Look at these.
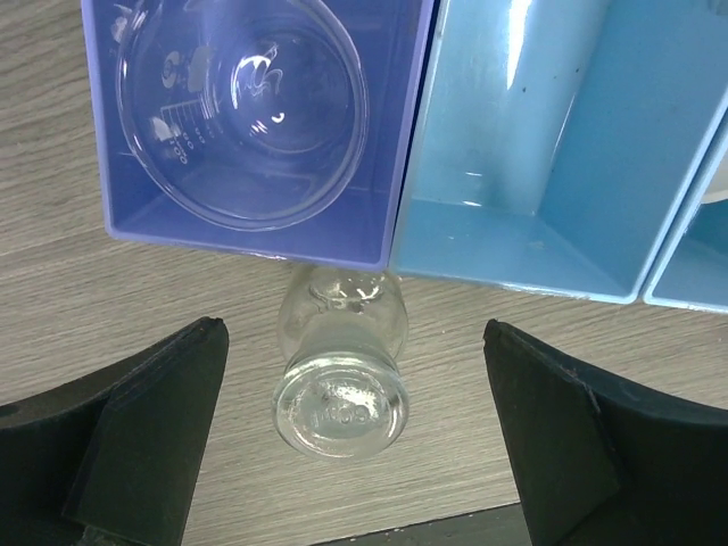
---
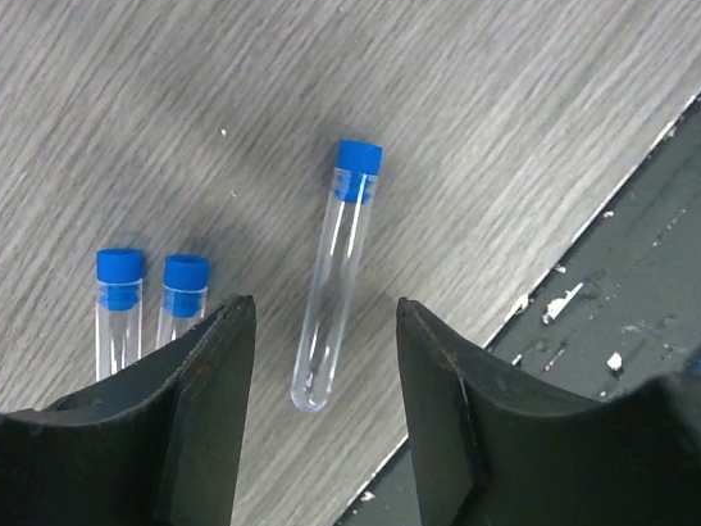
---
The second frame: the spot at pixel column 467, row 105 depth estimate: 151 millimeters
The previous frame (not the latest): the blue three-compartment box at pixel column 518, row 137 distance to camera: 175 millimeters
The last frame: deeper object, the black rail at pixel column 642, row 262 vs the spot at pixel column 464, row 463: the black rail at pixel column 642, row 262
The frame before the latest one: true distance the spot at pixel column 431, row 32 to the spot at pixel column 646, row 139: 75 millimeters
